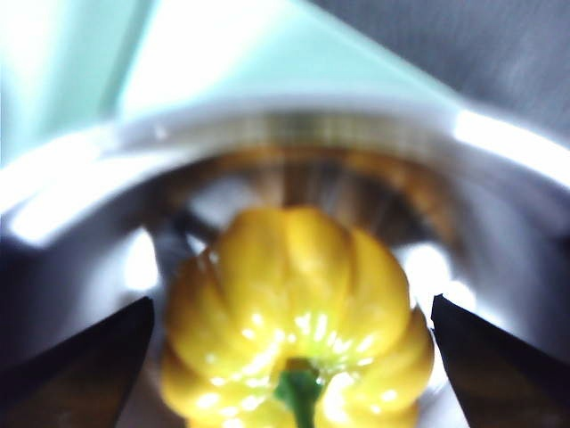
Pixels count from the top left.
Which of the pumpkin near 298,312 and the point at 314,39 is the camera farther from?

the point at 314,39

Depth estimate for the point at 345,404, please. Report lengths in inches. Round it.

4 in

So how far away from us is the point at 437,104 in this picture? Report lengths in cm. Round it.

18 cm

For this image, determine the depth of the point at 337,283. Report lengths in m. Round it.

0.10 m

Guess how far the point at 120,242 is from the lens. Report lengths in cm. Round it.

19 cm

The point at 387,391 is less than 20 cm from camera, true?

yes

